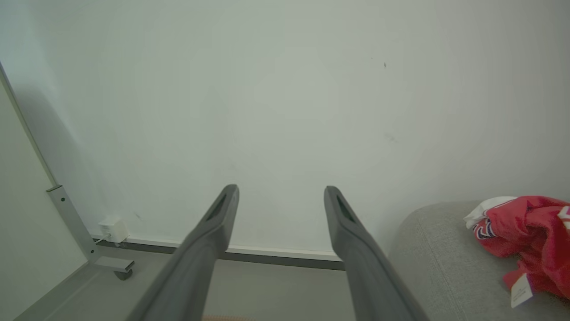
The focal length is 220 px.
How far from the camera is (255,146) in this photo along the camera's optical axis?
23.82 inches

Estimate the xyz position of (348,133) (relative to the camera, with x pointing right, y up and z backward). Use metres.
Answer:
(0.159, 0.110, -0.529)

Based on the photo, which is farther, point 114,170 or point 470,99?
point 114,170

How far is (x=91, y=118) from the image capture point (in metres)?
0.707

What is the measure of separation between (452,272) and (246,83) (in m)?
0.549

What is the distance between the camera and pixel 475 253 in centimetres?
28.9

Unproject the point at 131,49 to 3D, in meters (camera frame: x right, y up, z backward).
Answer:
(-0.416, 0.350, -0.575)

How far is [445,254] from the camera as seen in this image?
0.313m

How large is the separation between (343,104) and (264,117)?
199mm

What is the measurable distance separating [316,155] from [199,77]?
36.8 cm

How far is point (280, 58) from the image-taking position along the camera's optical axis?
49.6cm

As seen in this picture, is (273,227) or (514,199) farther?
(273,227)

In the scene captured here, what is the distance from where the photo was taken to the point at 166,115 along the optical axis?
2.070 ft

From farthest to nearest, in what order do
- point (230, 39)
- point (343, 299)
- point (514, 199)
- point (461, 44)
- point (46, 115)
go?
point (46, 115) > point (343, 299) > point (230, 39) > point (461, 44) > point (514, 199)

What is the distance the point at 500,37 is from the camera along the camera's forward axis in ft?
1.252

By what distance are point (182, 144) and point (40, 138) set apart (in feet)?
2.221

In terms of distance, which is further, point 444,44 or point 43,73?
point 43,73

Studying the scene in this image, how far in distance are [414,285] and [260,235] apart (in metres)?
0.501

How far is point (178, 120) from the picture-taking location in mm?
628

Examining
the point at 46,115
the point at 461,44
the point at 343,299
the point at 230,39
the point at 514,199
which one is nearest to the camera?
the point at 514,199

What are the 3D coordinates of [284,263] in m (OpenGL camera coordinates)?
(0.004, -0.299, -0.755)

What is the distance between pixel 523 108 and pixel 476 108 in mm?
91

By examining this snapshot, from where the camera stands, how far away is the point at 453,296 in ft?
0.858
